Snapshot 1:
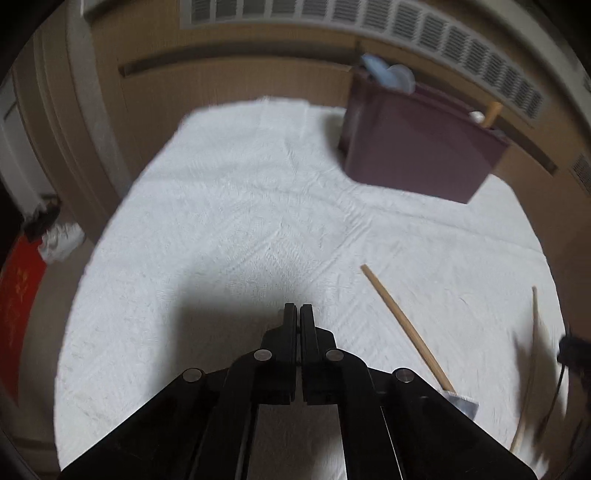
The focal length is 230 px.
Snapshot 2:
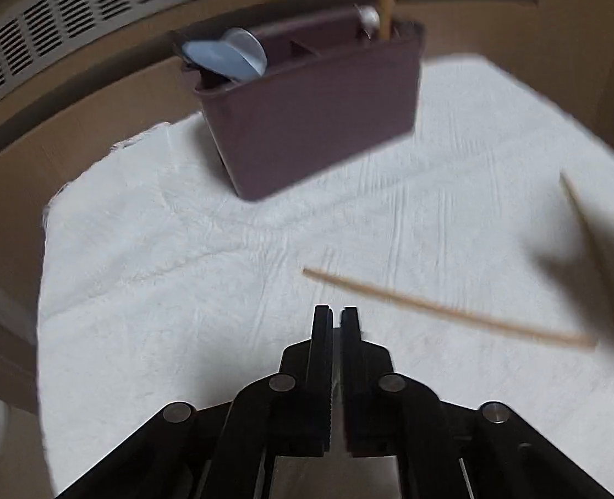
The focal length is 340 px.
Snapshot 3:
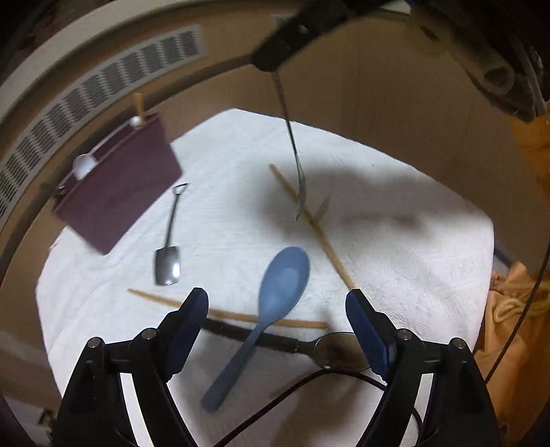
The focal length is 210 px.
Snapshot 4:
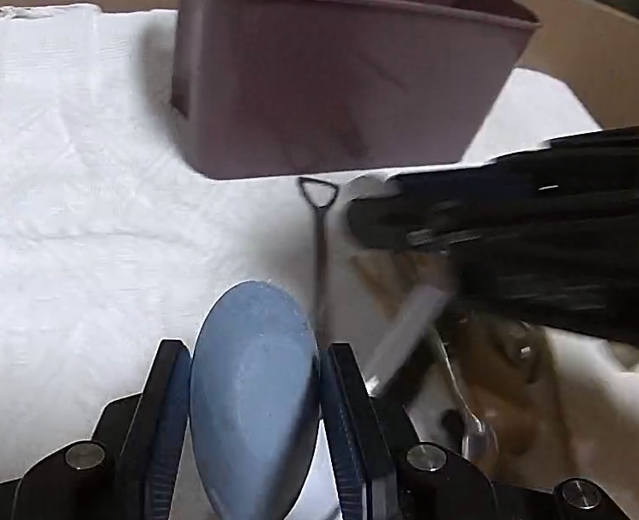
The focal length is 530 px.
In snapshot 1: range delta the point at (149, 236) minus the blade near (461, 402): 0.05 metres
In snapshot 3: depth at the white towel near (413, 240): 0.17 metres
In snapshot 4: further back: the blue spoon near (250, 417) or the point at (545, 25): the point at (545, 25)
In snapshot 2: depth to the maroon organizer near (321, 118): 0.24 metres
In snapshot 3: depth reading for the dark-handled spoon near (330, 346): 0.13 metres
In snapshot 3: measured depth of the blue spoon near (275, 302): 0.16 metres
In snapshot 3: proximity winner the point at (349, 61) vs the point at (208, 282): the point at (208, 282)
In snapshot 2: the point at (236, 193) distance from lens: 0.29 metres
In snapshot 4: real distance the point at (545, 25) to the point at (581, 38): 0.05 metres
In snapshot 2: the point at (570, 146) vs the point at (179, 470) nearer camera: the point at (179, 470)
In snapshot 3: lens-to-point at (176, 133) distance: 0.35 metres
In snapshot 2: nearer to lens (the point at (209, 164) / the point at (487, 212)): the point at (487, 212)
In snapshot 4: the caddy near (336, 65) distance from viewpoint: 0.22 metres
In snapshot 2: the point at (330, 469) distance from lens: 0.16 metres
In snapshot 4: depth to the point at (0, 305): 0.18 metres
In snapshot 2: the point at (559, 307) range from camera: 0.19 metres
